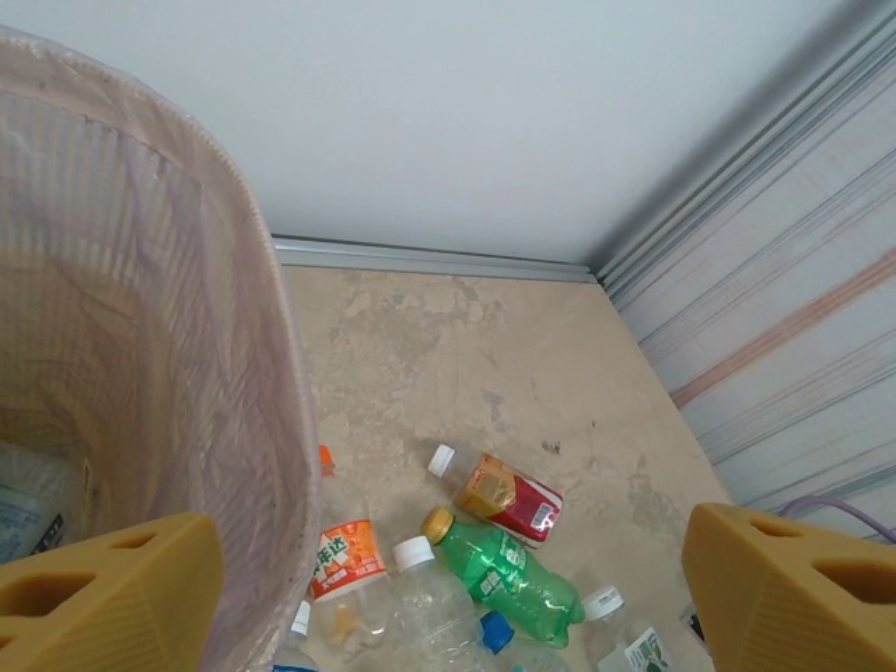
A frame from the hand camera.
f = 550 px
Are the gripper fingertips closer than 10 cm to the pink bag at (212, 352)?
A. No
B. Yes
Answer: A
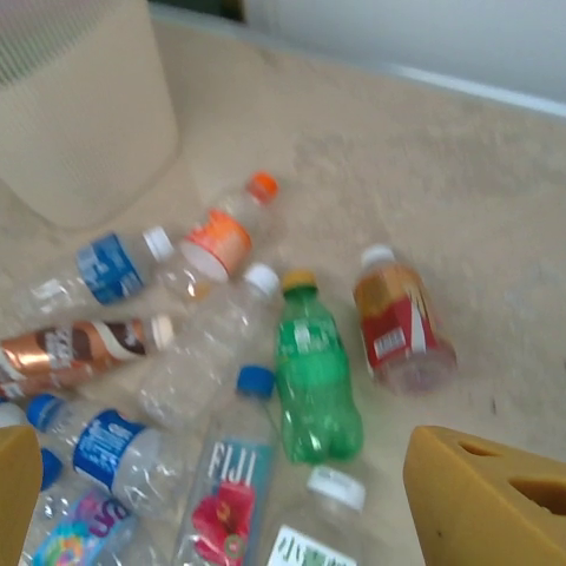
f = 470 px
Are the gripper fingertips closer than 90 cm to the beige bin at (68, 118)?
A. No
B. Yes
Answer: B
